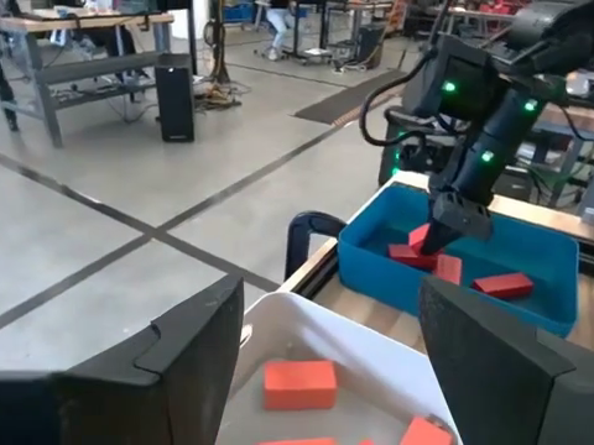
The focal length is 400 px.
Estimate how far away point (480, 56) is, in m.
0.361
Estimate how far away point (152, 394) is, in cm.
5.4
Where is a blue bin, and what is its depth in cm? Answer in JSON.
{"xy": [529, 249], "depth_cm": 52.3}
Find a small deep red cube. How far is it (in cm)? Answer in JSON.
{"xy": [510, 286], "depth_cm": 48.6}
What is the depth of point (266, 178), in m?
2.711
